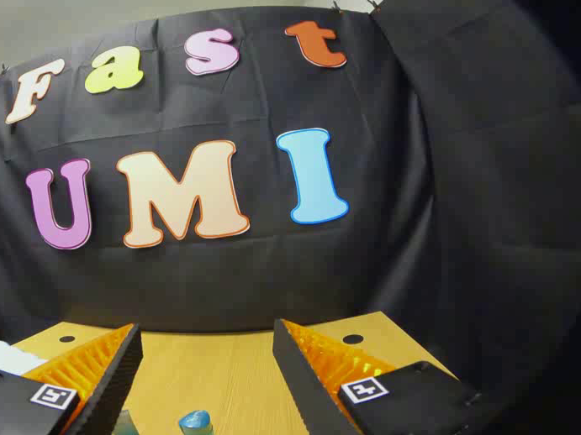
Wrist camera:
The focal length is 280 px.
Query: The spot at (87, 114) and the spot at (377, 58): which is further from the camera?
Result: The spot at (377, 58), by depth.
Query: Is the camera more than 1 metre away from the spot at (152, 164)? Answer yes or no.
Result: no
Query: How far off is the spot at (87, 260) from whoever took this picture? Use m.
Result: It's 0.66 metres away.
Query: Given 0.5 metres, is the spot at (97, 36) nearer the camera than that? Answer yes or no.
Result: no
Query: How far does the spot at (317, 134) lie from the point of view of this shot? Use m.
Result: It's roughly 0.80 metres from the lens.
